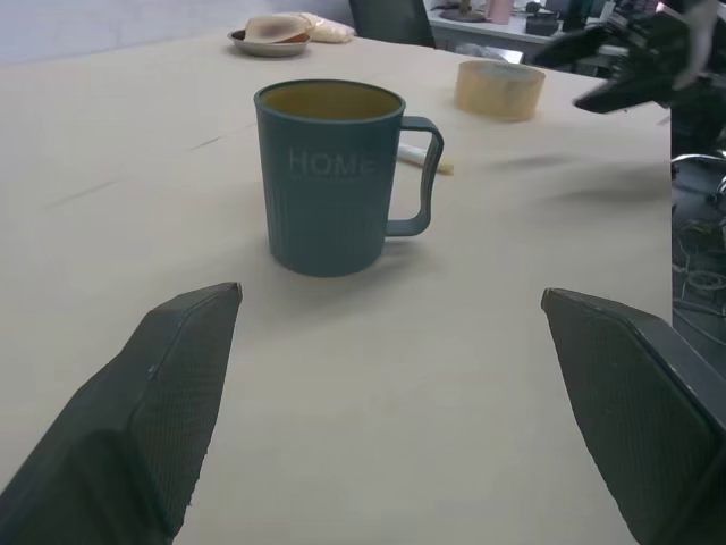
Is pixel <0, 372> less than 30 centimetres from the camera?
yes
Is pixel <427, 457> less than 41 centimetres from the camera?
yes
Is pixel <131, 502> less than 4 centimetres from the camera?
no
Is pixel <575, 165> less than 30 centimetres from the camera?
no
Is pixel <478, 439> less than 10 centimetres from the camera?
no
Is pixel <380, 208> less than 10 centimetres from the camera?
no
